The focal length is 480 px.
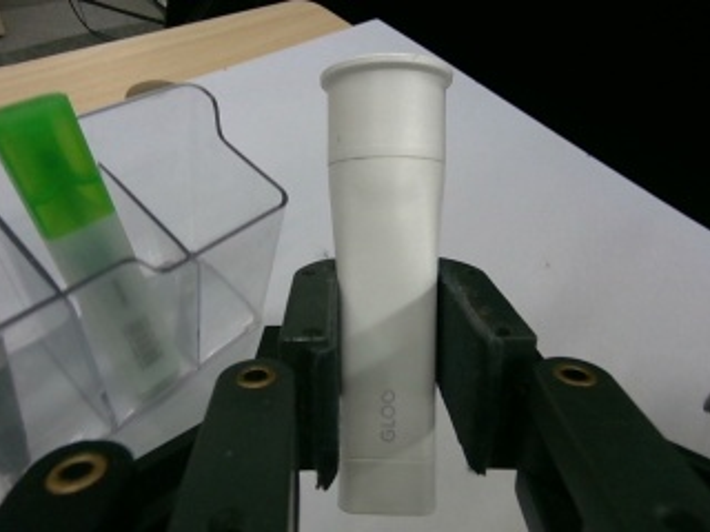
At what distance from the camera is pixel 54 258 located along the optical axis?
0.504 feet

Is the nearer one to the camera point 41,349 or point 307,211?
point 41,349

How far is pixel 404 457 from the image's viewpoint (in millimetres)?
85

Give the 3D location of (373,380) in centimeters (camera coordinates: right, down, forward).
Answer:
(0.3, 2.0, 8.5)

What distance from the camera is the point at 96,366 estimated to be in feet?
0.503

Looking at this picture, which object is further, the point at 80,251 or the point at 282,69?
the point at 282,69

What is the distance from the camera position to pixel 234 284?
7.51 inches

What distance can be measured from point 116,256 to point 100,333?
33mm

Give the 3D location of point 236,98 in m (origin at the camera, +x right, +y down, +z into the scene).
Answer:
(-0.088, -0.125, 0.357)

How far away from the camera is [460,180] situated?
1.186 feet

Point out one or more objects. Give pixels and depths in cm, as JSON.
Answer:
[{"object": "green highlighter", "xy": [58, 185], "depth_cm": 14.8}, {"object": "white glue stick", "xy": [387, 275], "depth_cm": 8.3}]

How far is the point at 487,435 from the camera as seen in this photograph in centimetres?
7.0

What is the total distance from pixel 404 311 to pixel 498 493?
0.178 meters

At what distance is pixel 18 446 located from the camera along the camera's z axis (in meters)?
0.149

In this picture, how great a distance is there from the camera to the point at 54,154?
14.4 cm

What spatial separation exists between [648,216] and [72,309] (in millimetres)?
415

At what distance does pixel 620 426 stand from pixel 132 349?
0.153 meters

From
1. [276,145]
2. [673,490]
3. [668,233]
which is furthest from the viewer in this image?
[668,233]
